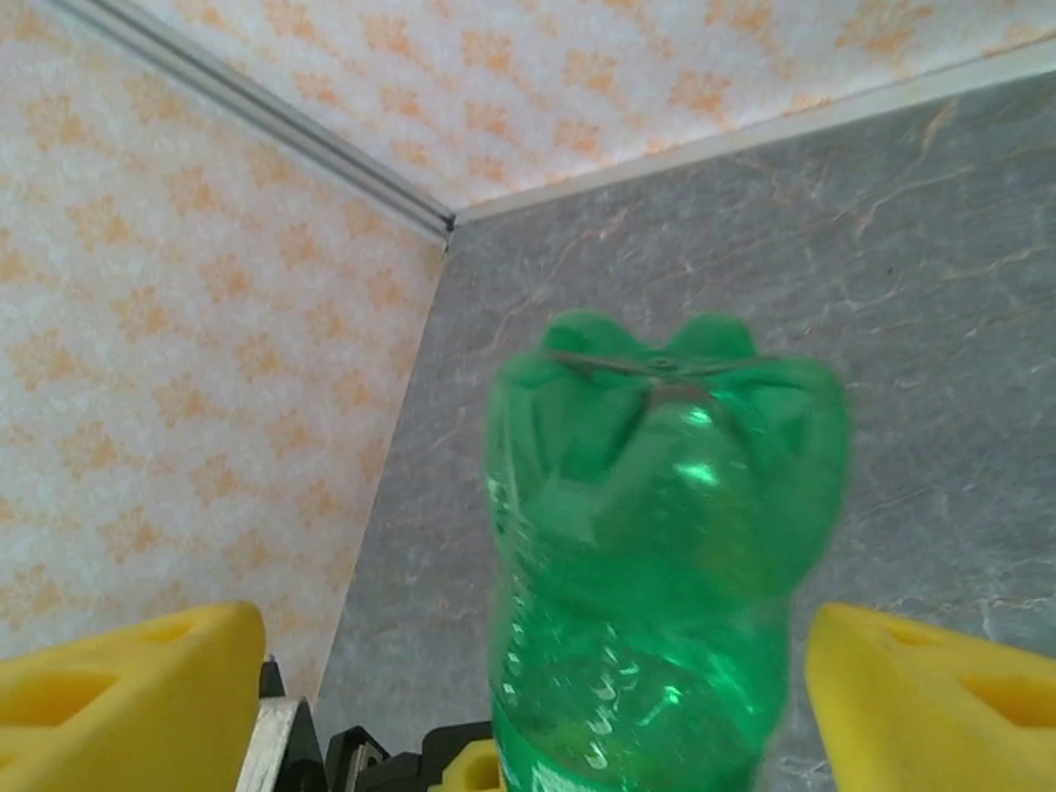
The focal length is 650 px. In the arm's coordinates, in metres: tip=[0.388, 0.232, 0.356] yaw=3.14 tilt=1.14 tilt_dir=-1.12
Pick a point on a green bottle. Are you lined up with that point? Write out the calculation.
Green bottle: pixel (665, 479)
Spot straight below the gripper: (613, 644)
Error right in the image ≈ 0.019 m
Error up in the image ≈ 0.021 m
Image right, in the arm's axes = (cos(yaw), sin(yaw)) = (cos(3.14), sin(3.14)) = (-1.000, 0.002)
Image up, in the arm's axes = (-sin(yaw), cos(yaw)) = (-0.002, -1.000)
Move = error right * image right + error up * image up = 0.019 * (-1.000, 0.002) + 0.021 * (-0.002, -1.000) = (-0.019, -0.021) m
New position = tip + move = (0.388, 0.232) + (-0.019, -0.021) = (0.369, 0.211) m
Distance to move = sqrt((-0.019)^2 + (-0.021)^2) = 0.028 m
Lined up (within 0.02 m)? 0.028 >= 0.02, so no
